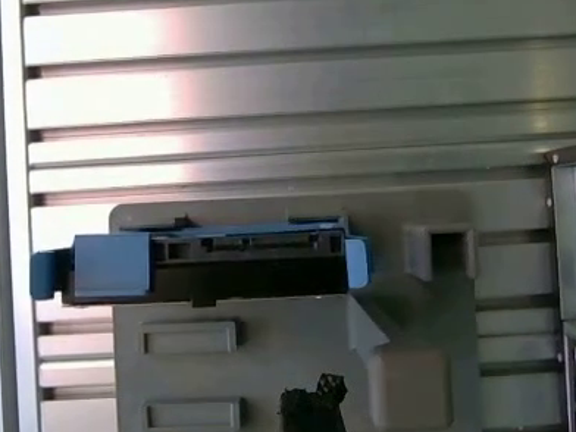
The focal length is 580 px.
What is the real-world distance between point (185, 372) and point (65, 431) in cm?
8.6

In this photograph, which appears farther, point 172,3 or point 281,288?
point 172,3

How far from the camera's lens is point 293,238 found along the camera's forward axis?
0.673ft

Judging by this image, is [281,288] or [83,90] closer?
[281,288]

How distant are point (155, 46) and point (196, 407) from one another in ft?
0.72

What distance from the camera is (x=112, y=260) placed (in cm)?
19.8

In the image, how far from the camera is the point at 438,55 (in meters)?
0.36

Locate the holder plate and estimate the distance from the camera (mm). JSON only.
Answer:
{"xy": [246, 372], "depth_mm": 351}

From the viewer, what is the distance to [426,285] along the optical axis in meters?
0.35

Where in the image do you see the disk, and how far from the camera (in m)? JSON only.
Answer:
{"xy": [231, 265], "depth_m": 0.203}

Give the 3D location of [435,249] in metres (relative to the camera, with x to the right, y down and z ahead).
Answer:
(0.085, 0.019, 0.337)

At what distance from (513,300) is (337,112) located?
0.522 ft

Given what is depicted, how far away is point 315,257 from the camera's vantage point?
0.20 metres

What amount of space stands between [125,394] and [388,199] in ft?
0.65

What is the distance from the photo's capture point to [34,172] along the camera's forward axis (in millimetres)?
356

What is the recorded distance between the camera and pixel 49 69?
0.36 meters

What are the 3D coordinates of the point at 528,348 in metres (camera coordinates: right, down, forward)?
(0.146, 0.081, 0.360)

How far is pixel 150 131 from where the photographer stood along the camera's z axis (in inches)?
14.02
